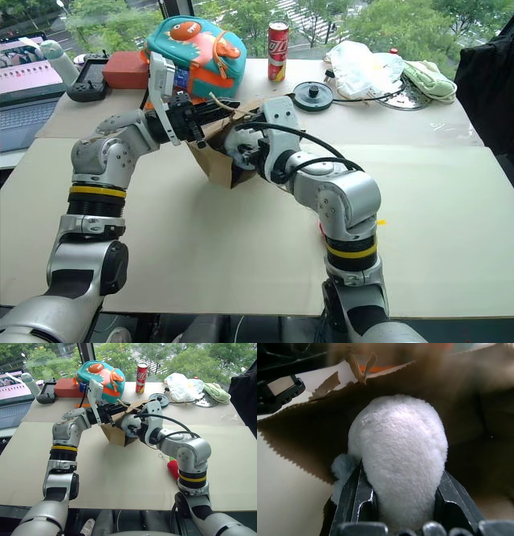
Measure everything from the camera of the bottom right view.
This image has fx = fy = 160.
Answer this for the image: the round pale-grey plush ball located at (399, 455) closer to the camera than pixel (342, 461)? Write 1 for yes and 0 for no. 1
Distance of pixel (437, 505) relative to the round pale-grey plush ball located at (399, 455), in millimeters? 25
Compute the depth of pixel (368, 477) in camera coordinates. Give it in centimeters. 6.4
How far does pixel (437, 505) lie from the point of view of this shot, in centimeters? 6.2
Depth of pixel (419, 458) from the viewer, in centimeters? 6.0
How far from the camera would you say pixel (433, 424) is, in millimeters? 67
